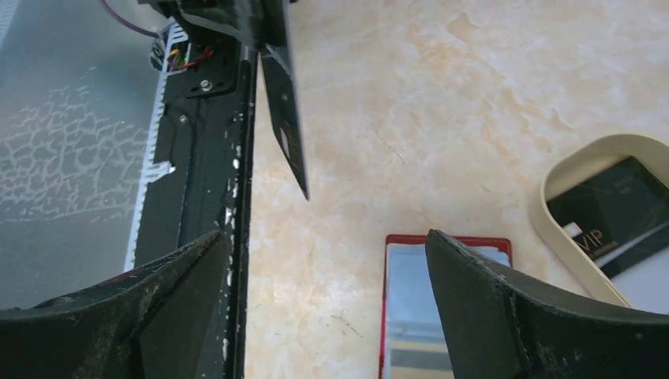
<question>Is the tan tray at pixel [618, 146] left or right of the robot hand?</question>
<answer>Right</answer>
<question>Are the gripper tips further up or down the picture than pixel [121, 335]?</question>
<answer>Up</answer>
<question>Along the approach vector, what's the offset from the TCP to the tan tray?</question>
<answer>About 11.4 cm</answer>
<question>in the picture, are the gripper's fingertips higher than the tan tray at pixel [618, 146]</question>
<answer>No</answer>
